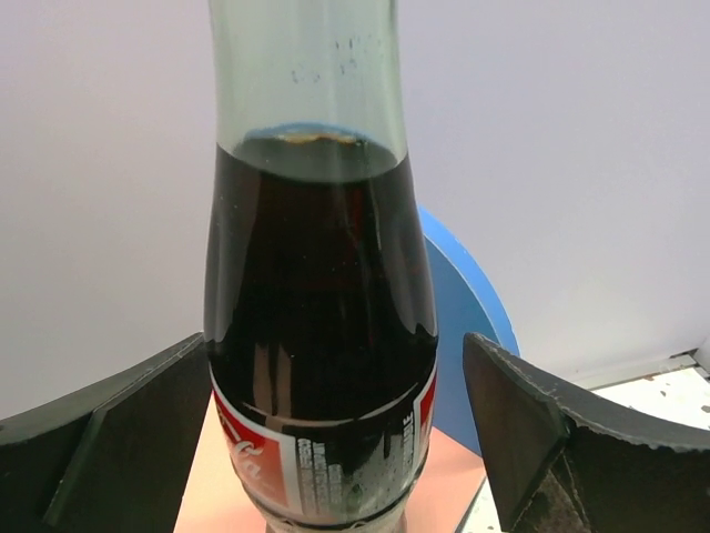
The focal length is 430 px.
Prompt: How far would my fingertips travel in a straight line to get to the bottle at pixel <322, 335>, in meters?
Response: 0.054 m

